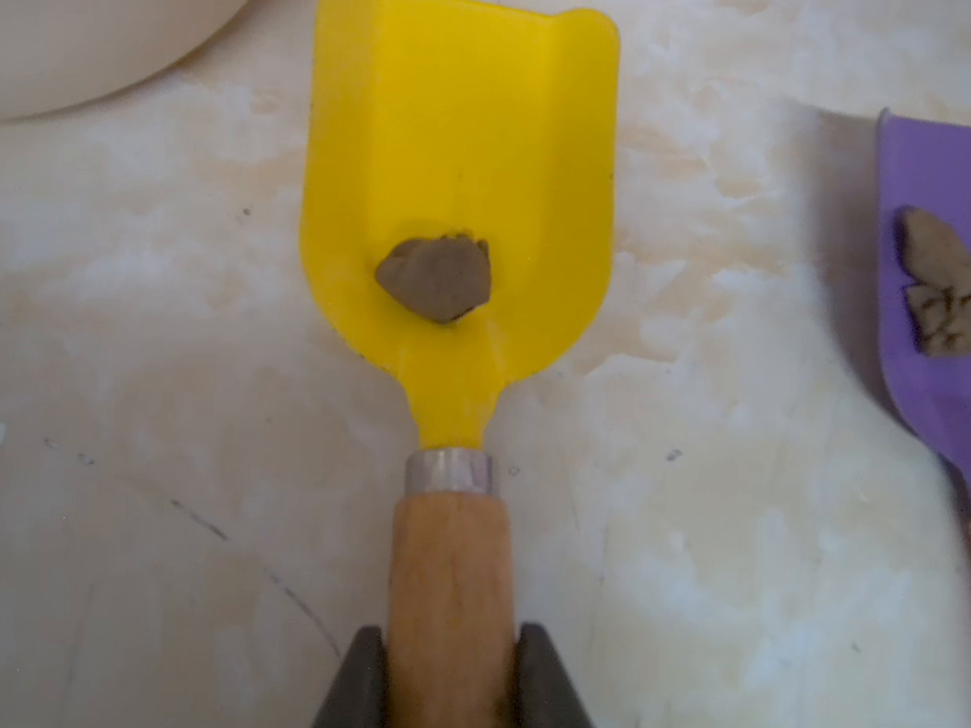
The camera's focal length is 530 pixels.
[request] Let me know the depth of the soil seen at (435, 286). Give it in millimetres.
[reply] 117
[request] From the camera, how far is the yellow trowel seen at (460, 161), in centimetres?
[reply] 12.6
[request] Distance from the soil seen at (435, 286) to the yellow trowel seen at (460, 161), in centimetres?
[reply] 3.1
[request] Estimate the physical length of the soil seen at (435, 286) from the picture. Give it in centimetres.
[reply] 2.5
